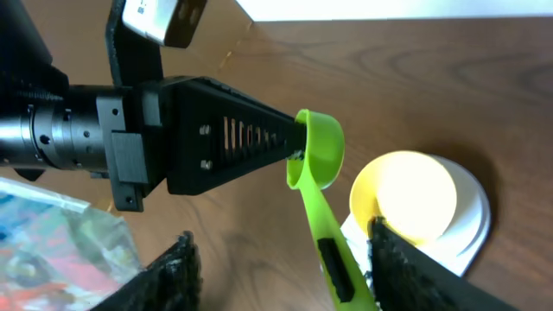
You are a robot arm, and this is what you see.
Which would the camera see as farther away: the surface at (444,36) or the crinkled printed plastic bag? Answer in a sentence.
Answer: In terms of distance to the camera, between the surface at (444,36) and the crinkled printed plastic bag the larger belongs to the crinkled printed plastic bag.
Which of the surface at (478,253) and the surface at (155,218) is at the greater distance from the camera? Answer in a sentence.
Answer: When the surface at (478,253) and the surface at (155,218) are compared by camera distance, the farther is the surface at (155,218).
